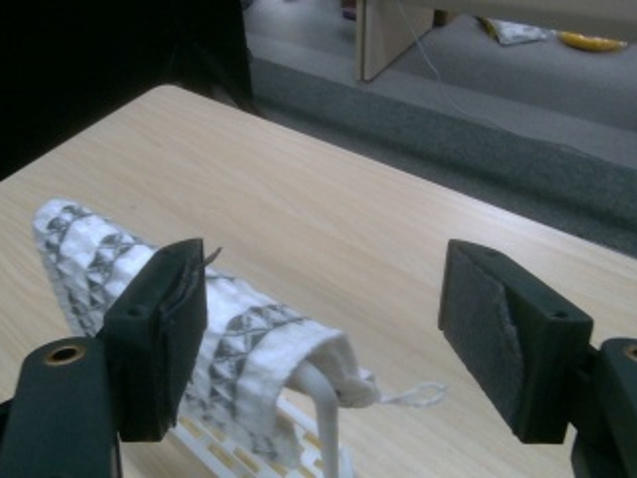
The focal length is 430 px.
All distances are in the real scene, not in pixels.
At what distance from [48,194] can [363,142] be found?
3.862 ft

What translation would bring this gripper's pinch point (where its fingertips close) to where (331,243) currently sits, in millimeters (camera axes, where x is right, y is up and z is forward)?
(12, 2, 306)

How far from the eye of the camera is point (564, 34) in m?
1.84

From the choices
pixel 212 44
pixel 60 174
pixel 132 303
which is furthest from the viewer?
pixel 212 44

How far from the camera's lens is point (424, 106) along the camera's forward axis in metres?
1.64

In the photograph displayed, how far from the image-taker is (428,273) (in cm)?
39.1

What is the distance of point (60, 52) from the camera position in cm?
112.0

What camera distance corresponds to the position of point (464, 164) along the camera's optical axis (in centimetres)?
142.4

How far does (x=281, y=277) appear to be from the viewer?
1.296 feet

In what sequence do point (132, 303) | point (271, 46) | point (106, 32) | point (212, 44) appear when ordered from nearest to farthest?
point (132, 303) < point (106, 32) < point (212, 44) < point (271, 46)

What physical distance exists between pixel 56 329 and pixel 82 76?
1.10m

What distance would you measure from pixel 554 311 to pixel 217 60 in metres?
1.62

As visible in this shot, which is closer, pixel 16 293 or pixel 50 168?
pixel 16 293

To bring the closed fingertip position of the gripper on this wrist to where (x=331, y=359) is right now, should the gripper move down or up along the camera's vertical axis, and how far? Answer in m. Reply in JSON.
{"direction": "down", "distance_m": 0.036}

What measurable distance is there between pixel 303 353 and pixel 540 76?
6.280ft

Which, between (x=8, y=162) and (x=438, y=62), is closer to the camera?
(x=8, y=162)

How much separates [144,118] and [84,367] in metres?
0.60

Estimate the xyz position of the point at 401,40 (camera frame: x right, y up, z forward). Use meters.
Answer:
(0.339, 0.822, 1.822)

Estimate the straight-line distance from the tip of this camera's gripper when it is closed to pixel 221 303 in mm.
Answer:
49

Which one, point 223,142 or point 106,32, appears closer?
point 223,142

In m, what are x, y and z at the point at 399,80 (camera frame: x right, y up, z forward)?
(0.320, 0.636, 1.767)

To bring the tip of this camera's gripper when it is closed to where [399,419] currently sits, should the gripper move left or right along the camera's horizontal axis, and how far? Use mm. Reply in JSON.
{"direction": "right", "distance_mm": 57}

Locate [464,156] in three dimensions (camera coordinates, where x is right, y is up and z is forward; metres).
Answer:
(0.472, 0.269, 1.446)

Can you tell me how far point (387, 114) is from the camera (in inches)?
64.00

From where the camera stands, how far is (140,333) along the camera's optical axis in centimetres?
6.5

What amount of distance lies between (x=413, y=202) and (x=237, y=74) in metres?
1.26

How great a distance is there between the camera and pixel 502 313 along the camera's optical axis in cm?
8.0
